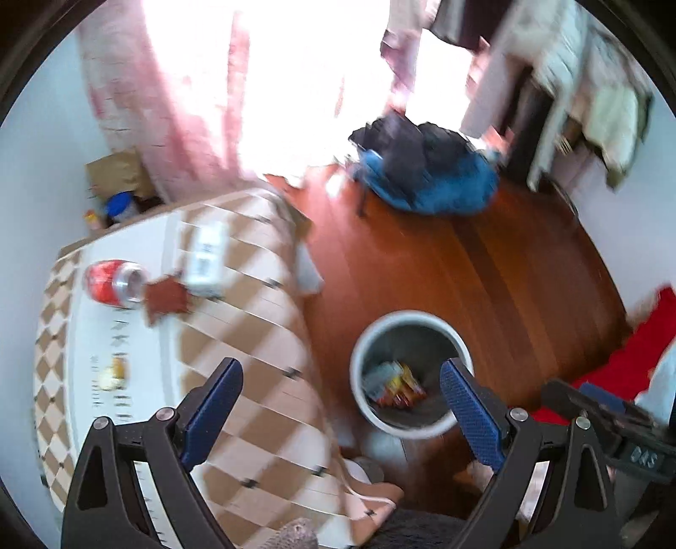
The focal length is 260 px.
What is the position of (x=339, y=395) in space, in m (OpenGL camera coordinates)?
(0.000, -0.309, -0.690)

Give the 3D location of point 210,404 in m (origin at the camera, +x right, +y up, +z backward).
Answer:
(-0.046, -0.042, -0.077)

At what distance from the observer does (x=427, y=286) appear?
0.886 metres

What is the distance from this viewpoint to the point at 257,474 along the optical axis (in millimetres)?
225

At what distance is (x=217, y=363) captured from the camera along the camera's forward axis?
11.15 inches

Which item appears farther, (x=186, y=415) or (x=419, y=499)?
(x=419, y=499)

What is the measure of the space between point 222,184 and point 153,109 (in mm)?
466

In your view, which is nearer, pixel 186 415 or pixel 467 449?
pixel 186 415

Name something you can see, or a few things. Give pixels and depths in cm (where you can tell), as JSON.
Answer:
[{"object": "white round bin", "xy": [412, 373], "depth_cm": 67.4}, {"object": "brown-and-cream checked cloth", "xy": [254, 338], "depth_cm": 30.3}, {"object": "small yellowish scrap", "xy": [113, 373]}, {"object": "crumpled brown wrapper", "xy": [166, 298], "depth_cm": 29.8}, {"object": "white box", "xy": [207, 258], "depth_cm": 31.3}, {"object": "wooden floor", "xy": [486, 270], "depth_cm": 94.5}]

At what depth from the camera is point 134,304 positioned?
0.957 feet

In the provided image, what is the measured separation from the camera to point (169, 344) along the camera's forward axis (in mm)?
286

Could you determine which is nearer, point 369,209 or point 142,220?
point 142,220

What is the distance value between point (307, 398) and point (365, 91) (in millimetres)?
1066

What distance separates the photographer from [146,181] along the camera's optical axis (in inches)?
32.77

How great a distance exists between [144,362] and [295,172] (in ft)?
3.158

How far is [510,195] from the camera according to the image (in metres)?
1.234

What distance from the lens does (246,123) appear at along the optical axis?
75.6 centimetres

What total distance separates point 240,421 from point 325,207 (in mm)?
916
